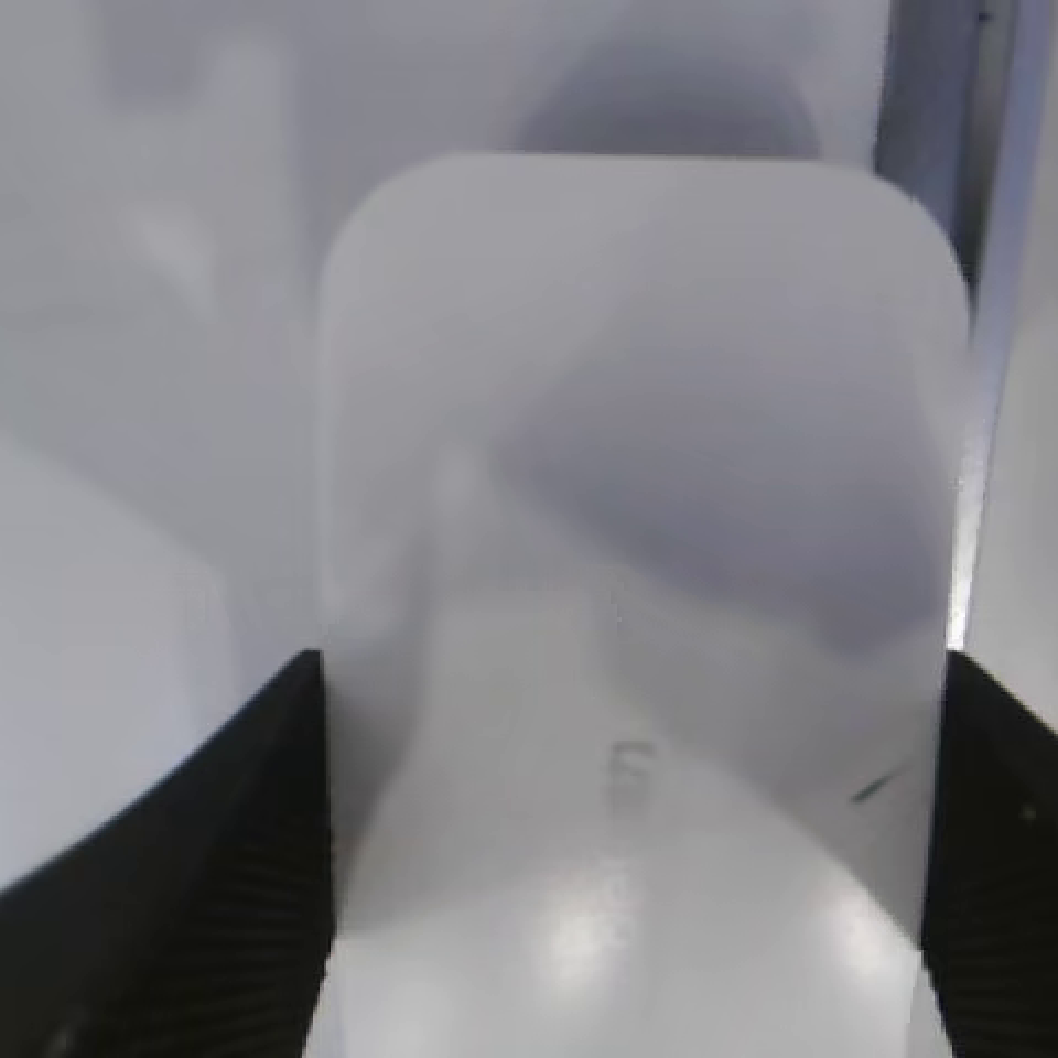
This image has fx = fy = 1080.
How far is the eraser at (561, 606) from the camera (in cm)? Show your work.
Physical size: about 6.1 cm
Edge pixels: (325, 606), (944, 606)
Size in the image = 944 - 325 = 619 px
Depth = focal length * physical size / size in the image = 1080 * 6.1 / 619 = 10.6 cm
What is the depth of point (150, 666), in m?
0.148
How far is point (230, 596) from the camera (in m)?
0.145
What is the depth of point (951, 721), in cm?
10.1
